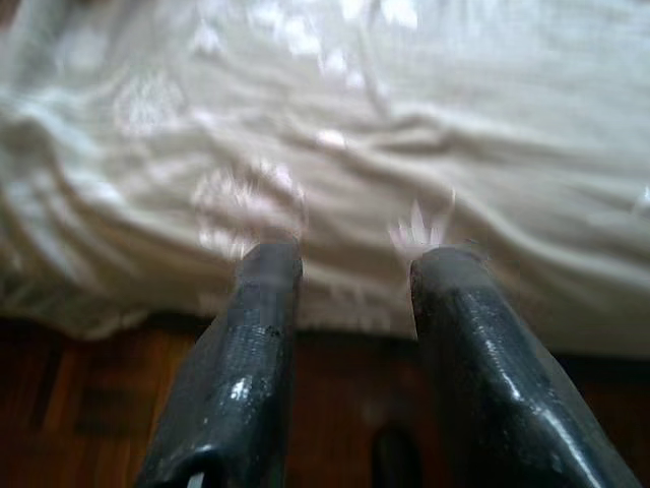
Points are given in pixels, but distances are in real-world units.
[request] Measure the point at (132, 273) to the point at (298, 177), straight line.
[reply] 148 millimetres
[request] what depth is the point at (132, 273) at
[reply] 313 millimetres
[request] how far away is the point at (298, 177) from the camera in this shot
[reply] 302 millimetres
